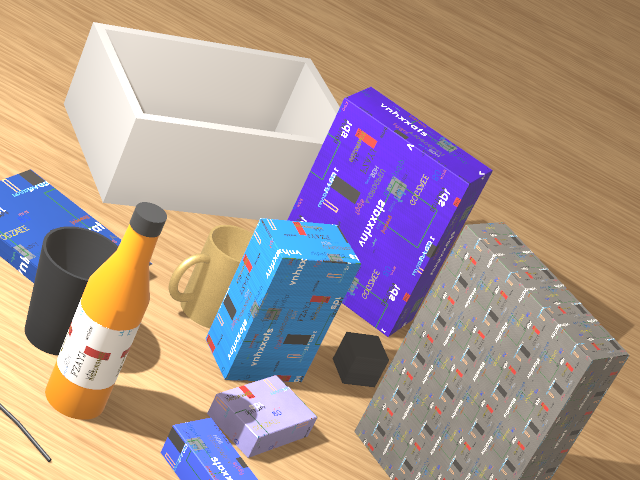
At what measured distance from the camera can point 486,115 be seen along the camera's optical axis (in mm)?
2475

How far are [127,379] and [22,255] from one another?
0.182m

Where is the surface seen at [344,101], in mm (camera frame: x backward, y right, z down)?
(-1833, 27, -154)

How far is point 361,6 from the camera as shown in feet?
8.593

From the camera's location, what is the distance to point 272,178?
1.955 meters

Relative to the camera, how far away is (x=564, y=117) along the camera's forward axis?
257.9 centimetres

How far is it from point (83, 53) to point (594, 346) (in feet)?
2.610

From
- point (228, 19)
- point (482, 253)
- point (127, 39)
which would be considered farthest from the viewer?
point (228, 19)

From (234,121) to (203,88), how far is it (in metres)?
0.073

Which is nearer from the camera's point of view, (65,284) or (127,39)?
(65,284)

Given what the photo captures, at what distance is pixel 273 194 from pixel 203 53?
0.209m

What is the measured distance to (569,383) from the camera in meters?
1.496

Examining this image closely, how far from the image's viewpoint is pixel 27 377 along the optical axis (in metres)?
1.598

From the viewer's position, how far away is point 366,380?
1.797m

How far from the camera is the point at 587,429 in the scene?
1903mm

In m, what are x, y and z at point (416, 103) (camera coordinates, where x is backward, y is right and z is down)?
(-2.415, 0.142, -0.200)

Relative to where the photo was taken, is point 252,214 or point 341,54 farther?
point 341,54
